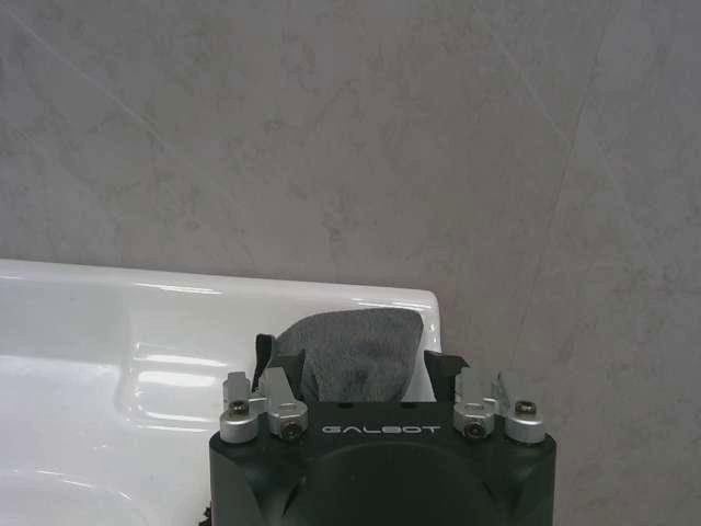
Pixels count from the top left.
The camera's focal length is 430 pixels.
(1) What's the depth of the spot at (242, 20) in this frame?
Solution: 24.8 centimeters
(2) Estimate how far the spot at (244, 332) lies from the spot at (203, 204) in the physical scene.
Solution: 9.3 centimeters
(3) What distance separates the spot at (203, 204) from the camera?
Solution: 29.2 centimeters
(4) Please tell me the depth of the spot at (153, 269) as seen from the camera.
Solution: 31.1 centimeters
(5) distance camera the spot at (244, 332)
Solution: 29.4 centimeters
